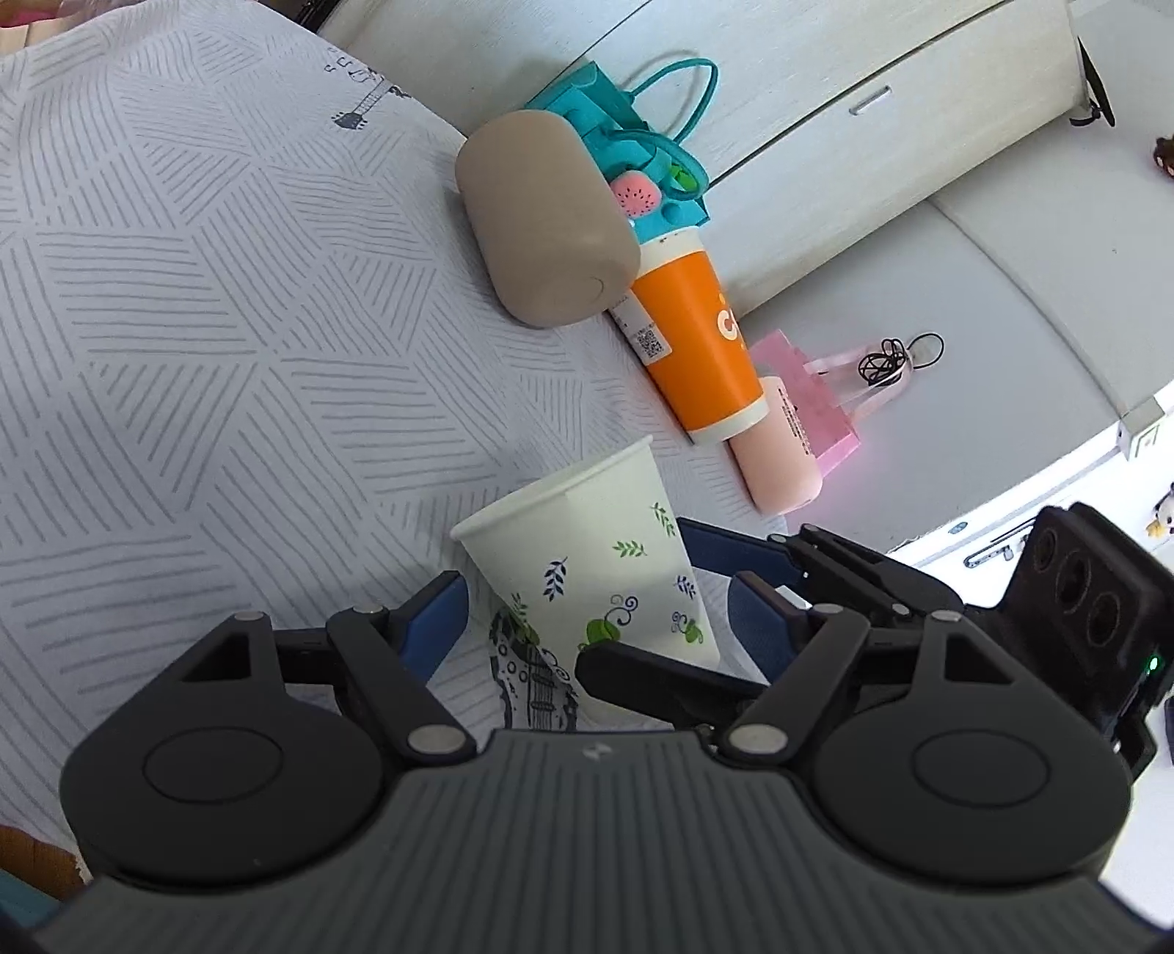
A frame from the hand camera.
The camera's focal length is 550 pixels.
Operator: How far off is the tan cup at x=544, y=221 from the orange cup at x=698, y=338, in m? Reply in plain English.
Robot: The distance from the orange cup at x=698, y=338 to the tan cup at x=544, y=221 is 0.139 m.
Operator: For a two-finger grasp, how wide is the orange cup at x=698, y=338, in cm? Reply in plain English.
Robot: From the image, the width of the orange cup at x=698, y=338 is estimated at 6.8 cm.
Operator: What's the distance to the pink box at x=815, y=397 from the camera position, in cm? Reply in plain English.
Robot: The pink box at x=815, y=397 appears at a camera distance of 93.6 cm.
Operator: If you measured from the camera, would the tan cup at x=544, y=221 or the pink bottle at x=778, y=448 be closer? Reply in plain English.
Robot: Out of the tan cup at x=544, y=221 and the pink bottle at x=778, y=448, closest to the camera is the tan cup.
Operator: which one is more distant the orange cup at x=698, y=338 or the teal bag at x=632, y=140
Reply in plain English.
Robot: Ranking the orange cup at x=698, y=338 and the teal bag at x=632, y=140 by depth, the farther comes out as the teal bag.
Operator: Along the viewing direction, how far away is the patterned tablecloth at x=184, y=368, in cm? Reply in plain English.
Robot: The patterned tablecloth at x=184, y=368 is at a depth of 12.1 cm.
